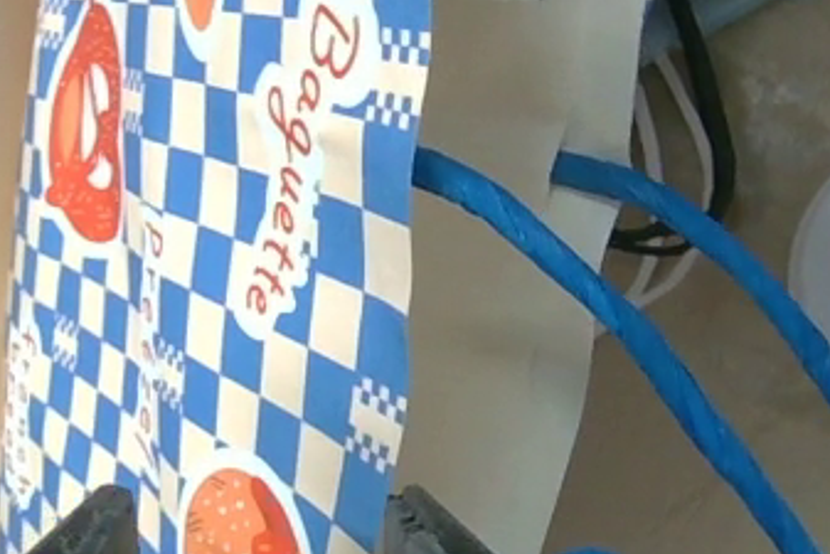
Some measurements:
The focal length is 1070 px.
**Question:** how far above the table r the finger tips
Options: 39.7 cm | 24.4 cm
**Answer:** 24.4 cm

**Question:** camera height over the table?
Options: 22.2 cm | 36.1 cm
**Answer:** 36.1 cm

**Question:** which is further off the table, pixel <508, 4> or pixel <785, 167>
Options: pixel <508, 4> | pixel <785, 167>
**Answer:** pixel <508, 4>

